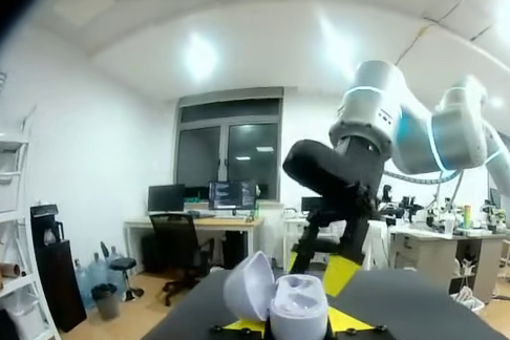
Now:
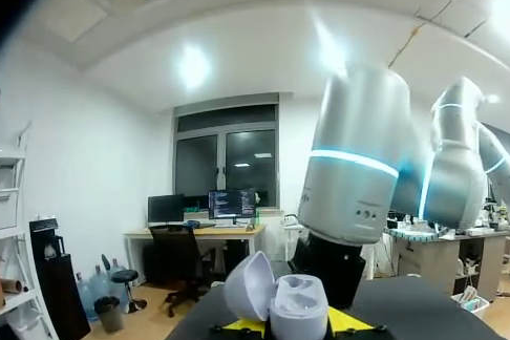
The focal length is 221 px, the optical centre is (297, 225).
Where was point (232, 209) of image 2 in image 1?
[232, 200]
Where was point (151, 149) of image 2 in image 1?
[154, 139]
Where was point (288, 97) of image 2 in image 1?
[292, 91]
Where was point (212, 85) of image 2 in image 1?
[219, 77]
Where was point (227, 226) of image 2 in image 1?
[226, 217]
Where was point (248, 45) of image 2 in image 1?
[255, 39]
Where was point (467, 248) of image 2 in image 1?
[464, 248]
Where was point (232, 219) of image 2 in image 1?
[232, 211]
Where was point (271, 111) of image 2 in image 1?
[275, 105]
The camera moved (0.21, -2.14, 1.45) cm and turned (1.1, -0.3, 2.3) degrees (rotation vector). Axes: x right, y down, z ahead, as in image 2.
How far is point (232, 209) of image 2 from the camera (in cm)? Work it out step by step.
Same point in image 1: (232, 200)
Lens distortion: small
Without the rotation = (232, 200) rotated by (-1.1, 0.3, -2.3) degrees = (233, 207)
Shift in y = 207 - 209 = -2 px, too small to triangulate
Estimated depth: about 244.0 cm
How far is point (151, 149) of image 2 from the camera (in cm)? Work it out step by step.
Same point in image 1: (154, 139)
Lens distortion: too large to triangulate
Estimated depth: about 257.6 cm
